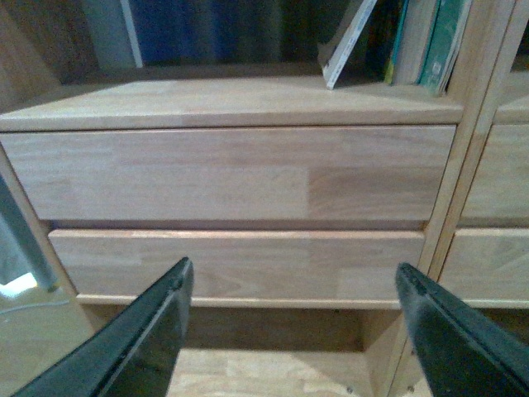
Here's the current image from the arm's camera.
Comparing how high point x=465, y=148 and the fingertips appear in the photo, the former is higher.
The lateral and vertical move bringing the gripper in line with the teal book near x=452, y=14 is 20.2 centimeters to the right and 6.9 centimeters up.
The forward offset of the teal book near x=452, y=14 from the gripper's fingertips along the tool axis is 34.4 centimeters.
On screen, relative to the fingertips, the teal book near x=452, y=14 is higher.
